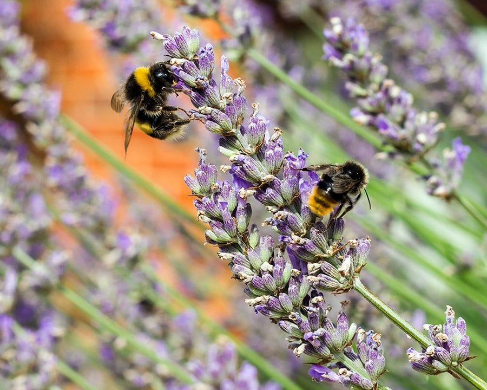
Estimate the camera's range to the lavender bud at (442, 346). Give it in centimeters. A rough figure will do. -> 14cm.
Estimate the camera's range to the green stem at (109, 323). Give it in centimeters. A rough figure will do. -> 22cm.
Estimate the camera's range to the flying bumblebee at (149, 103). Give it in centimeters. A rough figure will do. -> 19cm.
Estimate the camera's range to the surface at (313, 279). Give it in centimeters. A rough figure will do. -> 14cm.
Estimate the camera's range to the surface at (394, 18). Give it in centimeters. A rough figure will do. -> 25cm.
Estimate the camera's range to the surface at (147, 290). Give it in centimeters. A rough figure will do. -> 23cm.
